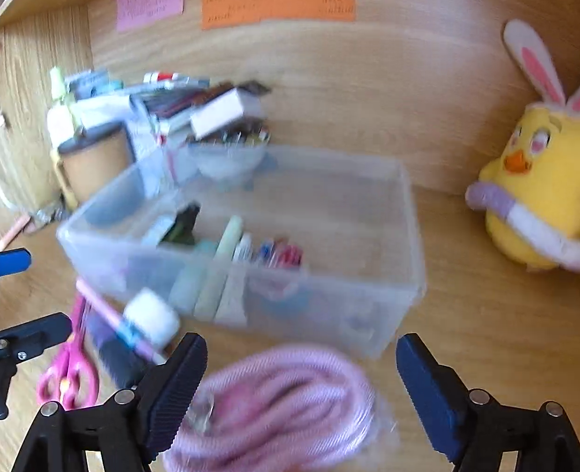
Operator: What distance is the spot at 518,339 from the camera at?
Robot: 173 mm
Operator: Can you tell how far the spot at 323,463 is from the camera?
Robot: 109 mm
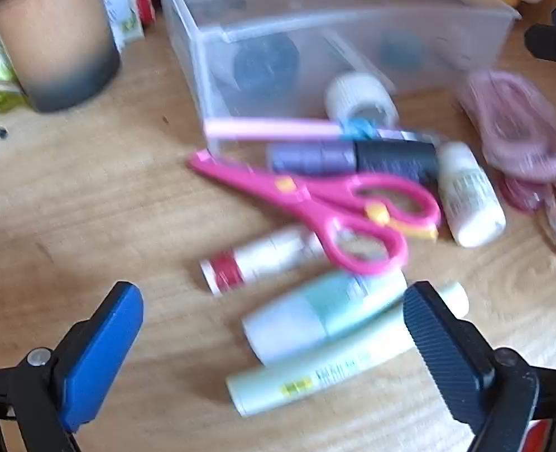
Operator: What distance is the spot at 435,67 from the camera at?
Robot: 211 mm
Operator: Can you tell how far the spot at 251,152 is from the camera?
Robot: 196 mm
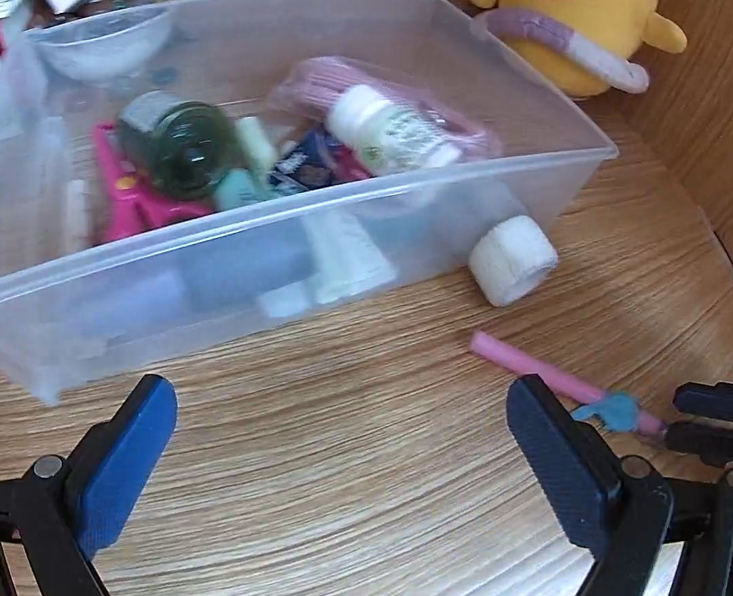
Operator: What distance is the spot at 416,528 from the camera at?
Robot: 135 mm
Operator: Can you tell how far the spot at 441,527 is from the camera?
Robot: 136 mm
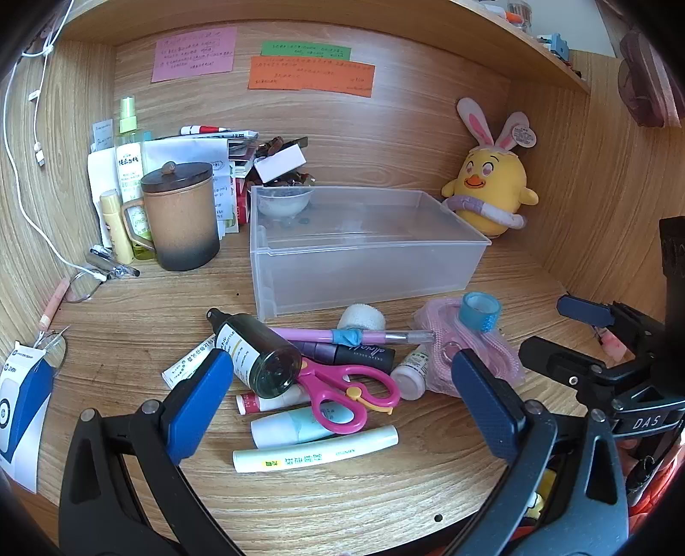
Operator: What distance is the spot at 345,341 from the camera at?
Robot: 187 mm
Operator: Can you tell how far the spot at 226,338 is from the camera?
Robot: 159 mm
